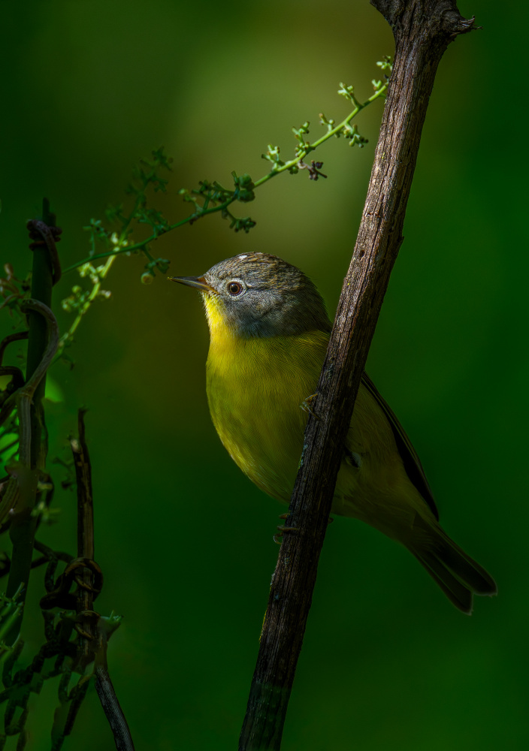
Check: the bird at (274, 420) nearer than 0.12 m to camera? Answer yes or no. no
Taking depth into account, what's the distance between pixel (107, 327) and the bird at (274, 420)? I get 5.2 cm.
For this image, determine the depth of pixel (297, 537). Pixel (297, 537) sits about 15.8 cm away.
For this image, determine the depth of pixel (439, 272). The depth is 26.2 cm.
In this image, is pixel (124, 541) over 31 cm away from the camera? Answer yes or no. no
